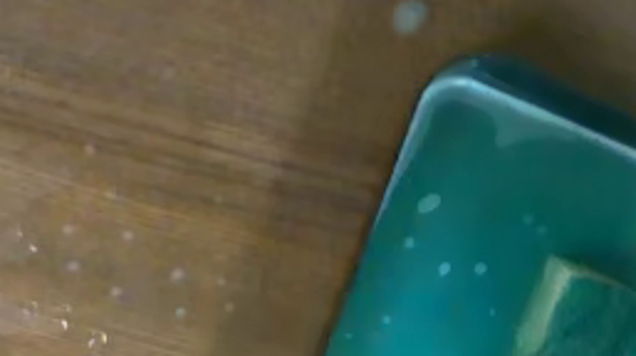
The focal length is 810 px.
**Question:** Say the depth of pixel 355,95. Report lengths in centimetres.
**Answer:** 33.3

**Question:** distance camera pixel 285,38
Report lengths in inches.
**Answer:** 13.0

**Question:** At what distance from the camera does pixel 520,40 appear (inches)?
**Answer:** 13.4

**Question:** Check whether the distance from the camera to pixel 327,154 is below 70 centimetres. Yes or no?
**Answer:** Yes.

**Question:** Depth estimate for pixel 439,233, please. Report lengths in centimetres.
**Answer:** 33.3

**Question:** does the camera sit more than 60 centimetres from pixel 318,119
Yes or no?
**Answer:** No.

